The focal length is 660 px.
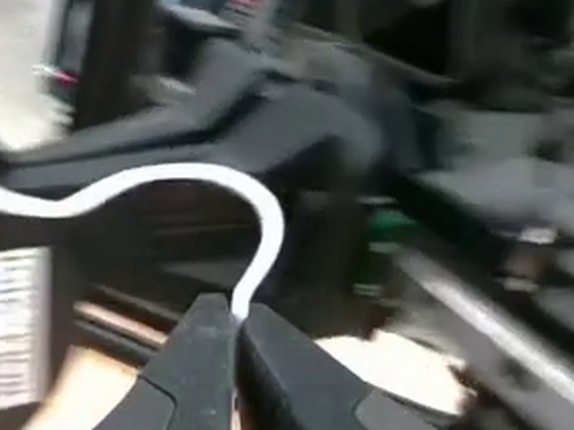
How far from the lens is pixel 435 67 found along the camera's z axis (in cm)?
15.8

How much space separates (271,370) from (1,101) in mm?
2559

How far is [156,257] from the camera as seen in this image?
13.2cm

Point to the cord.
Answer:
[122, 180]

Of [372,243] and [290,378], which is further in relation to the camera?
[372,243]

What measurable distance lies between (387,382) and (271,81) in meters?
0.51

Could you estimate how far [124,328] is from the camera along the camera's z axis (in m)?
0.54

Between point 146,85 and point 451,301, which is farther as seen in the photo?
point 146,85

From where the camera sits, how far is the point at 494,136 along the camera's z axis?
0.509 ft

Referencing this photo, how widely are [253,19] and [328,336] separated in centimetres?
216.4

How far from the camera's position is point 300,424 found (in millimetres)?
71

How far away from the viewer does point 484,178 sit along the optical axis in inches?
5.96

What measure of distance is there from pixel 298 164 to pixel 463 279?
1.55 inches

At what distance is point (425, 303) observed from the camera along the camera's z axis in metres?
0.14

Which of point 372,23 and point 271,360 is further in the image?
point 372,23

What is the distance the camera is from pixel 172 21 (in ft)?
0.72

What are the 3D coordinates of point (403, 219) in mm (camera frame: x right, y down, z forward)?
(24, 1, 144)

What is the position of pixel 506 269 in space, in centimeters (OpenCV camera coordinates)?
(4.1, 1.0, 13.2)
